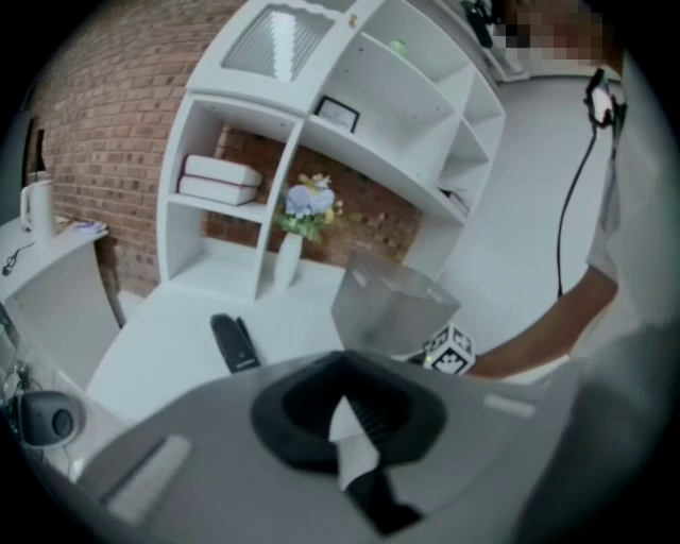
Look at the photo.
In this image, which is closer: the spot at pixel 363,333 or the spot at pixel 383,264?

the spot at pixel 363,333

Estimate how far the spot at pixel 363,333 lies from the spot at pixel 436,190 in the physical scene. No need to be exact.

494 mm

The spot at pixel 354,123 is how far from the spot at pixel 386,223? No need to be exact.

481 mm

